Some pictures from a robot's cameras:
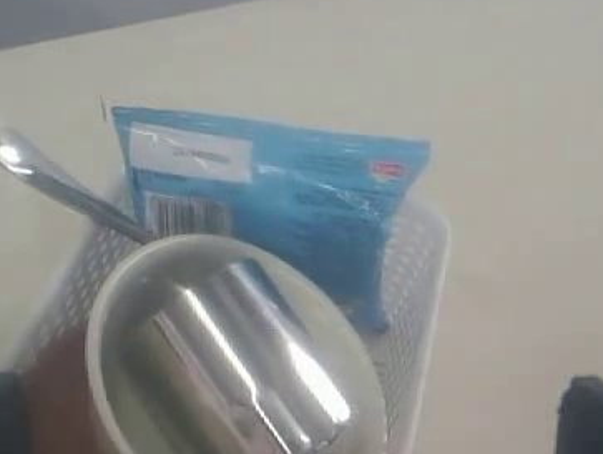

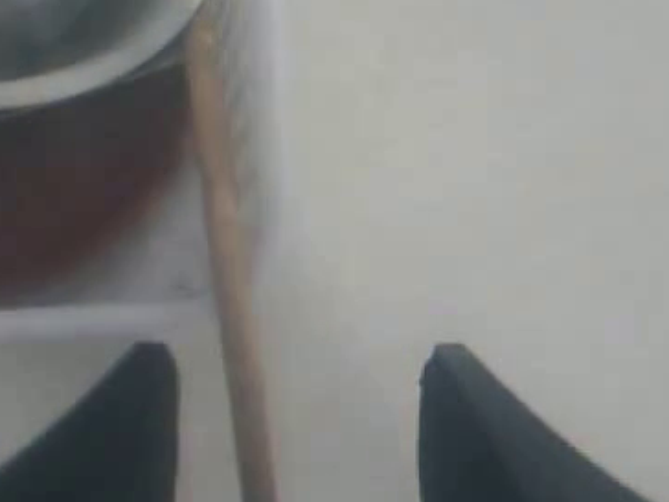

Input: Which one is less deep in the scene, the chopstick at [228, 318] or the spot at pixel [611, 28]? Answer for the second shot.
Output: The chopstick at [228, 318] is in front.
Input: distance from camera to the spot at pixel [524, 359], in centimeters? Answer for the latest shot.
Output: Somewhere near 24.4 cm.
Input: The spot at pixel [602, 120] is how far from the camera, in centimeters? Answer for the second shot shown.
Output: Looks like 26.3 cm.
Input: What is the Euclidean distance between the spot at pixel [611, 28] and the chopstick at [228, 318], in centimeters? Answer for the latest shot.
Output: Somewhere around 14.5 cm.
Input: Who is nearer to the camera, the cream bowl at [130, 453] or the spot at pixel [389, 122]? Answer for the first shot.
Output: Going with the cream bowl at [130, 453].
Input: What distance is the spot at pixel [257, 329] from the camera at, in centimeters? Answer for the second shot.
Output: About 22.8 cm.
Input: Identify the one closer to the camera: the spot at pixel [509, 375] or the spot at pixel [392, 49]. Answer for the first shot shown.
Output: The spot at pixel [509, 375] is closest.
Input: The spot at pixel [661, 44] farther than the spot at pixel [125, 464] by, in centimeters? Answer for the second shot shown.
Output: About 18.1 cm.
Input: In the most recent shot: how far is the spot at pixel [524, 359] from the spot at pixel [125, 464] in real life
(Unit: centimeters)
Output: I'd say 16.8 cm.
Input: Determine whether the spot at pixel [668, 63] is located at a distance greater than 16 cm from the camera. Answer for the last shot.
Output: yes
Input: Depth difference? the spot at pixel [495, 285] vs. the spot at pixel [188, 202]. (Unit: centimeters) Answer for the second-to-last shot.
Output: The spot at pixel [495, 285] is farther by 13.2 cm.
